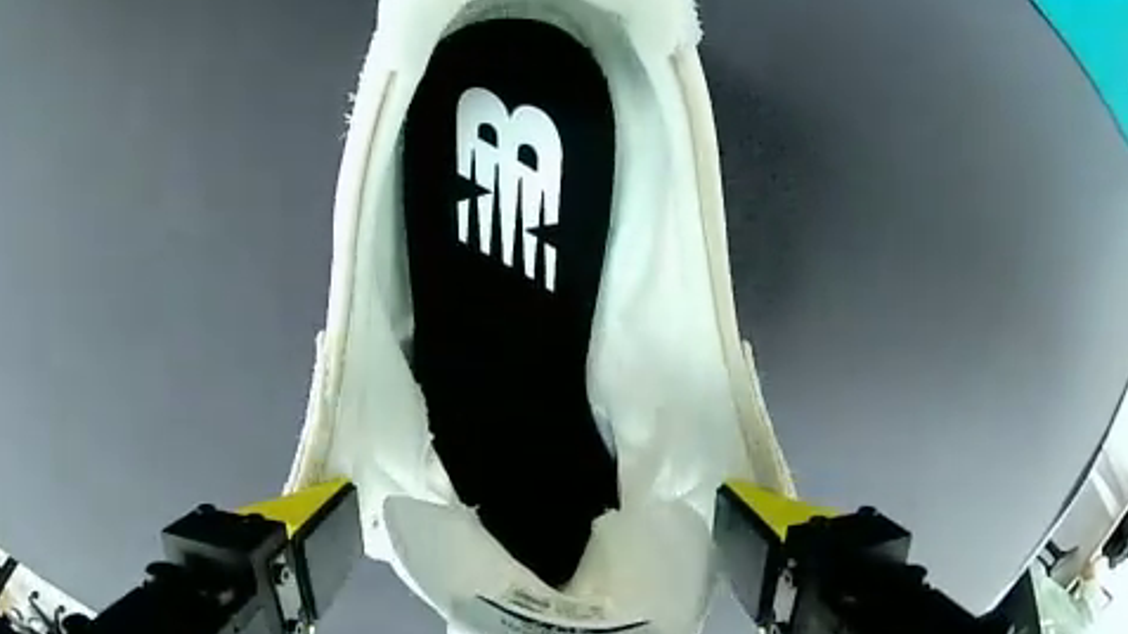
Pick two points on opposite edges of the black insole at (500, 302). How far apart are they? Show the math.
True size ≈ 5.5 cm
Endpoints: (411, 304), (593, 301)
Size in the image = √((593 - 411)² + (304 - 301)²) = 182 px
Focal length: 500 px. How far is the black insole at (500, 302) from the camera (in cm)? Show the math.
Distance from the camera = focal length × true size / size in the image = 500 × 5.5 / 182 = 15.1 cm
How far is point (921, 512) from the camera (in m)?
0.281
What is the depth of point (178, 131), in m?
0.154
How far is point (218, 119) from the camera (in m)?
0.155
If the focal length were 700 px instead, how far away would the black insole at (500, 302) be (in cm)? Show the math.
Distance from the camera = focal length × true size / size in the image = 700 × 5.5 / 182 = 21.2 cm
